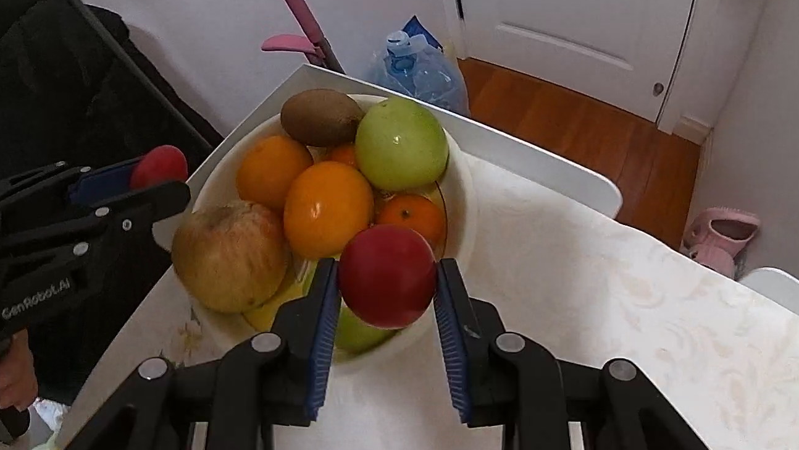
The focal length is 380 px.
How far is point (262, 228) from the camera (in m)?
0.202
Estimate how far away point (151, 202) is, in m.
0.158
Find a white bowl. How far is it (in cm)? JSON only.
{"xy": [230, 329], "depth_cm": 20.4}
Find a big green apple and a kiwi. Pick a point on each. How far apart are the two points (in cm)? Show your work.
Big green apple: pixel (401, 145), depth ≈ 20.6 cm
Kiwi: pixel (319, 117), depth ≈ 23.6 cm
Offset across the image ≈ 5.4 cm
Depth offset = 23.6 - 20.6 = 3.0 cm
Total distance = √(offset across the image² + depth offset²) = √(5.4² + 3.0²) = 6.2 cm
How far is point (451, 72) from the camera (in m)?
0.857
